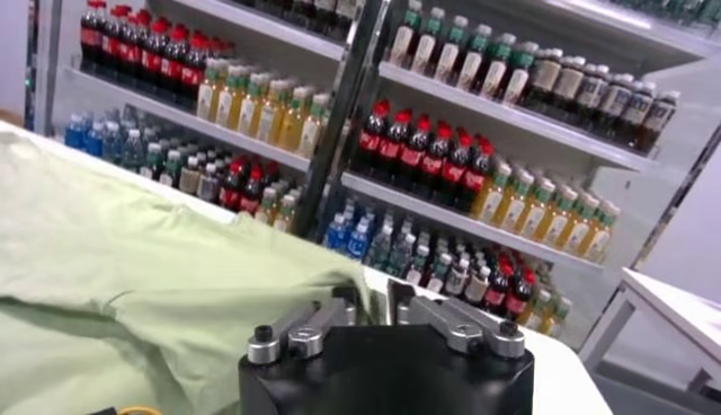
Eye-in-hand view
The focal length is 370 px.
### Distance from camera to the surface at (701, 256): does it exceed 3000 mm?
No.

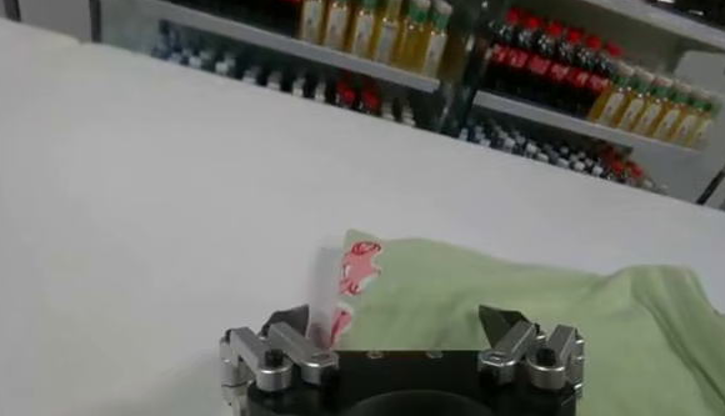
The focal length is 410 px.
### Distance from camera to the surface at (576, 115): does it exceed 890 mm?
Yes.

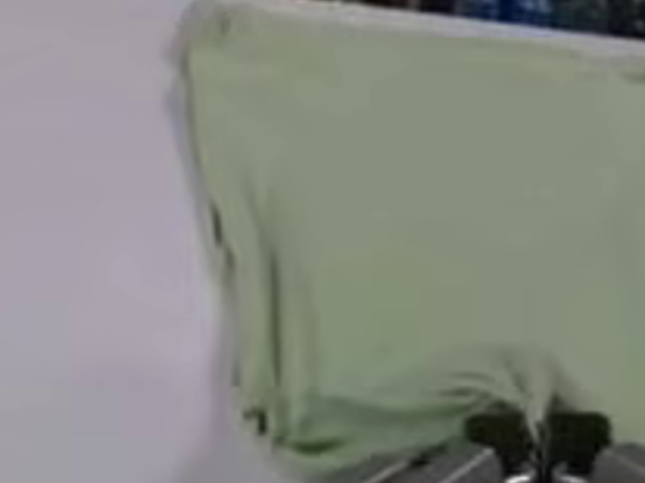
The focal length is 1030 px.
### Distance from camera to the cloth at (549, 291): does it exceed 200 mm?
Yes.

